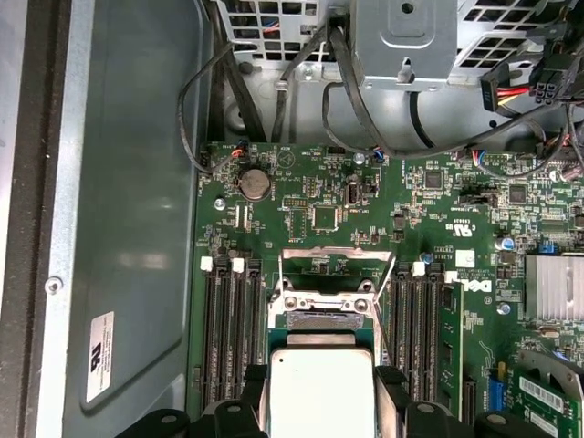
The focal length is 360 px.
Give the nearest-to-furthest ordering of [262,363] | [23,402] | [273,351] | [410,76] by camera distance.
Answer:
[23,402] → [273,351] → [410,76] → [262,363]

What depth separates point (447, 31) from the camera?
17.0 cm

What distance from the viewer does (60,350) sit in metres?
0.098

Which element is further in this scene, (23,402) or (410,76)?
(410,76)

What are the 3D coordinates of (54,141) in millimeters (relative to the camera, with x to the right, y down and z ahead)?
(-67, -23, 101)

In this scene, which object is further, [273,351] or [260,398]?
[273,351]

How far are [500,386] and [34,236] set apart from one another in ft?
0.865

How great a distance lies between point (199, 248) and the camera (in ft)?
0.814

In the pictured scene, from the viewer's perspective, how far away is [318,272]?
24.6 centimetres

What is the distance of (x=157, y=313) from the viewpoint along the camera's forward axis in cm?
19.3

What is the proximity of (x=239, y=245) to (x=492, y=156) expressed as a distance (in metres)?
0.186

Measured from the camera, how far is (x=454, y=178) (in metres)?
0.249

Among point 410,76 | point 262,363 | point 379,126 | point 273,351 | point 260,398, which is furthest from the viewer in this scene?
point 379,126

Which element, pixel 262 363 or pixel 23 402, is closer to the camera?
pixel 23 402

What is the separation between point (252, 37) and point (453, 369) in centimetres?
24.4

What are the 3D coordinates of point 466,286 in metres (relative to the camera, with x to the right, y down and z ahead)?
(0.119, 0.043, 0.244)

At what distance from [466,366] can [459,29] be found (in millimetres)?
215

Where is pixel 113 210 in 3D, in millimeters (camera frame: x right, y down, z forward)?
(-71, -5, 142)

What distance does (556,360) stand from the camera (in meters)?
0.189

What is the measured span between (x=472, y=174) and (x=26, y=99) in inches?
9.79

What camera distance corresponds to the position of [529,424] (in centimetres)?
9.7

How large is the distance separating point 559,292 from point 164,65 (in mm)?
277

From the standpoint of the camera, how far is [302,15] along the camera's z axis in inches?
8.26
